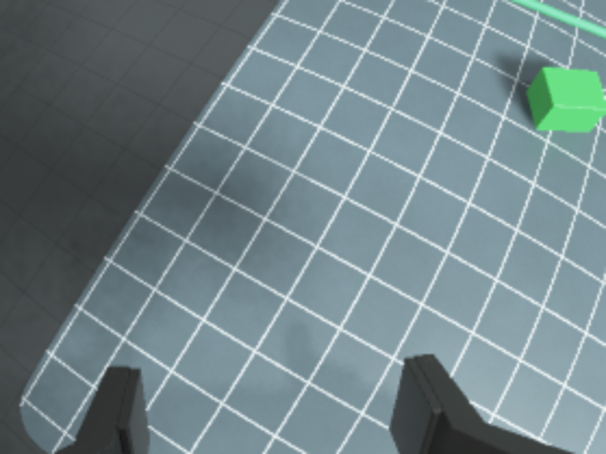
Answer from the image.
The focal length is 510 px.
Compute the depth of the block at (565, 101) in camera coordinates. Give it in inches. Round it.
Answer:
It's roughly 7 in from the lens.
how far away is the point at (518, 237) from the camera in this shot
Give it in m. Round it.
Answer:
Approximately 0.18 m.
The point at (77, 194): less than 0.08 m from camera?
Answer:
no
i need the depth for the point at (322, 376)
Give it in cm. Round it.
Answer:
Roughly 17 cm from the viewpoint.
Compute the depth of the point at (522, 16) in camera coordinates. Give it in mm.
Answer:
It's 216 mm away.
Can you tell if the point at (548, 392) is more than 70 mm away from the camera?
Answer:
yes
